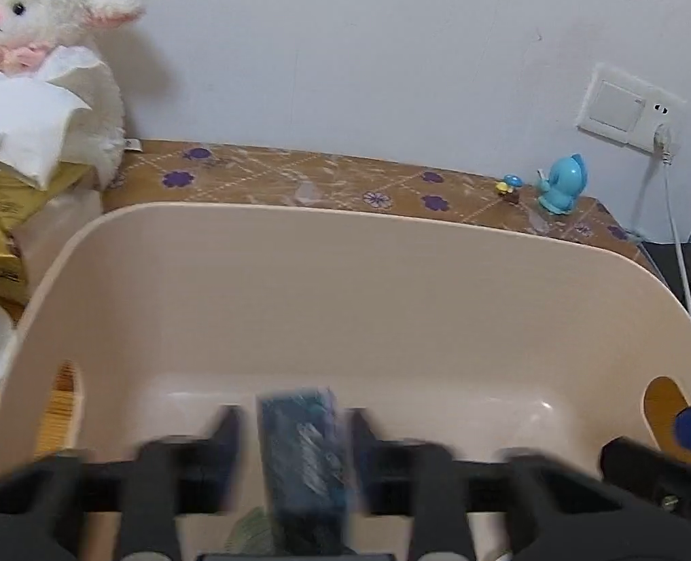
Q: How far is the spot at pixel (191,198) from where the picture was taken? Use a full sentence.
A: Measured from the camera, the spot at pixel (191,198) is 42.2 cm away.
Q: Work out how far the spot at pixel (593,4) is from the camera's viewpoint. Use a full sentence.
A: The spot at pixel (593,4) lies at roughly 45.0 cm from the camera.
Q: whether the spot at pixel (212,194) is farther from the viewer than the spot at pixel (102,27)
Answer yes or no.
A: yes
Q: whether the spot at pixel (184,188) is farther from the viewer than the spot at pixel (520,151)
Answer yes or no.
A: no
